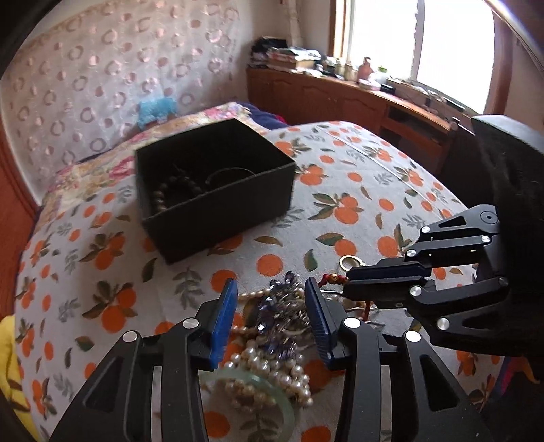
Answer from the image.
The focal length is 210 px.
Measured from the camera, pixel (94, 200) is 213 mm away.
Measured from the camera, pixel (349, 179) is 250 mm away.
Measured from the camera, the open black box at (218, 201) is 145 mm away.
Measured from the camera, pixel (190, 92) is 1530 mm away.
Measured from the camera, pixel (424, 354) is 51 mm away.
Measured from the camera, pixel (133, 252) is 169 mm away.
